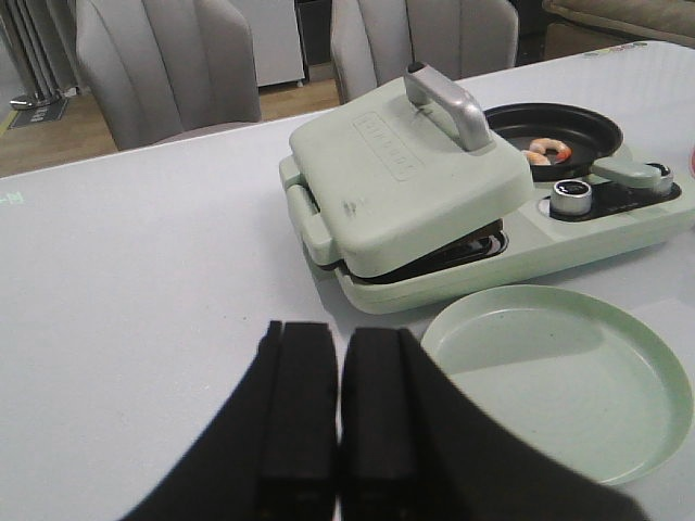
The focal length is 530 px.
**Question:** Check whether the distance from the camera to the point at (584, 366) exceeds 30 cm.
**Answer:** yes

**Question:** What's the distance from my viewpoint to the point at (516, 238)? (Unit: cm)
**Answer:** Roughly 45.7 cm.

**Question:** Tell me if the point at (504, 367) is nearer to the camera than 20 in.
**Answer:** yes

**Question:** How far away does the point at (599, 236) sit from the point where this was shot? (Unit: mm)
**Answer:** Roughly 455 mm from the viewpoint.

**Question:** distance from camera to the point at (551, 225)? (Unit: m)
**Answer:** About 0.467 m from the camera.

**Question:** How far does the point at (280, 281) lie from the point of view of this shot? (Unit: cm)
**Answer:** Estimated at 53.6 cm.

